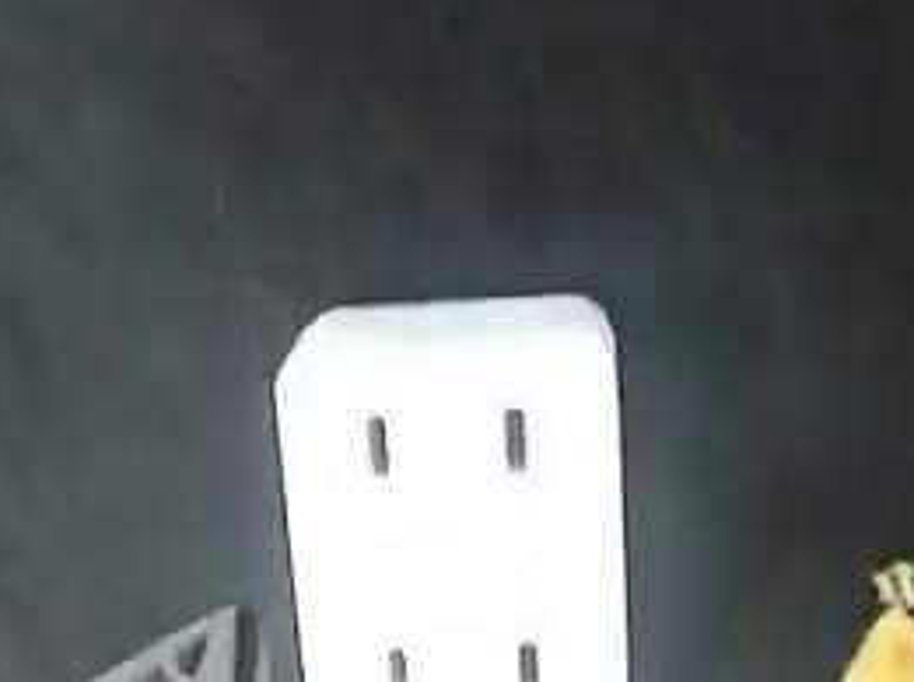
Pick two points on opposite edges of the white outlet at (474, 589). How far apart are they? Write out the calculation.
Actual size ≈ 2.9 cm
Edges: (297, 600), (625, 581)
Size in pixels = √((625 − 297)² + (600 − 581)²) = 329 px
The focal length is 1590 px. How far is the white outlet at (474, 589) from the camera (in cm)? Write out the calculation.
Distance from the camera = focal length × actual size / size in pixels = 1590 × 2.9 / 329 = 14.0 cm
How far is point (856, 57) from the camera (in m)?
0.152
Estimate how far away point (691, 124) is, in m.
0.155
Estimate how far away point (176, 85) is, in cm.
16.1
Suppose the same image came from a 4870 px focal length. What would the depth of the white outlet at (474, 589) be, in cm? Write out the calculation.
Distance from the camera = focal length × actual size / size in pixels = 4870 × 2.9 / 329 = 42.9 cm
